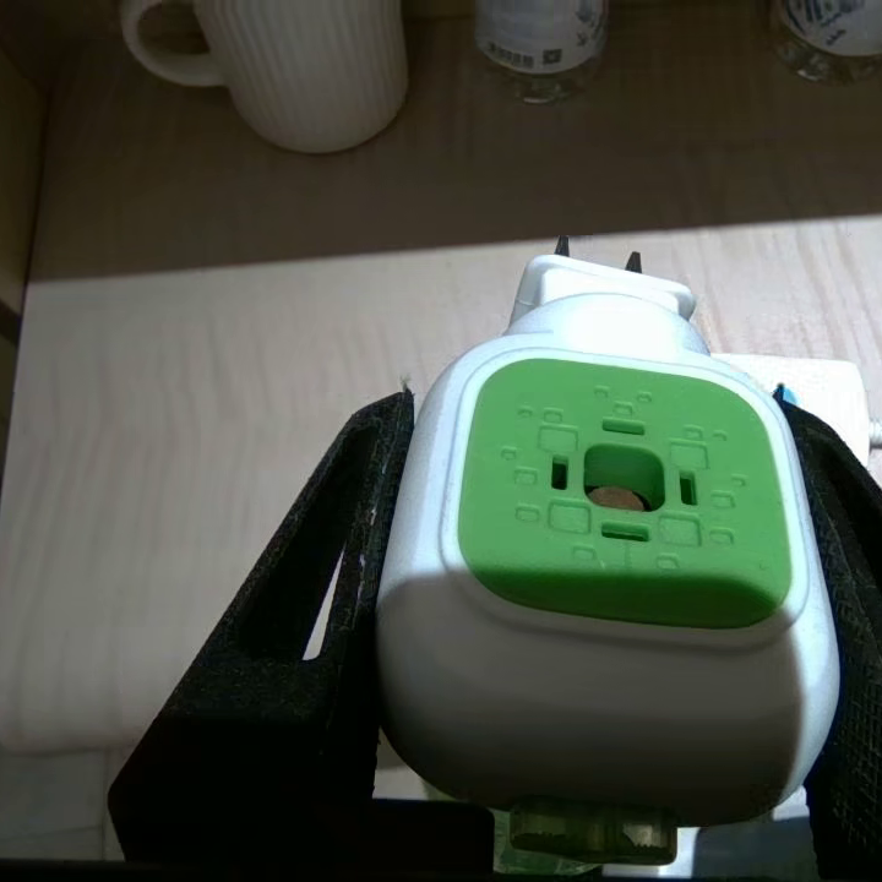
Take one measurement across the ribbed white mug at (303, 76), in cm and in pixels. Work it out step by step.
Real size ≈ 11.7 cm
Opposite edges: (159, 76), (407, 76)
Apparent size = 407 − 159 = 248 px
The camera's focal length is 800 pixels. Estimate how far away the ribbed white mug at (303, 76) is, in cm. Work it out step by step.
Distance from the camera = focal length × real size ÷ apparent size = 800 × 11.7 ÷ 248 = 37.7 cm
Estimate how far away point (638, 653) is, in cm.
7.4
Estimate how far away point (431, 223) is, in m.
0.388
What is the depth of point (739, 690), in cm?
7.3
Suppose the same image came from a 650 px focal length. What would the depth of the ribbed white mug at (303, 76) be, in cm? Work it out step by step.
Distance from the camera = focal length × real size ÷ apparent size = 650 × 11.7 ÷ 248 = 30.7 cm
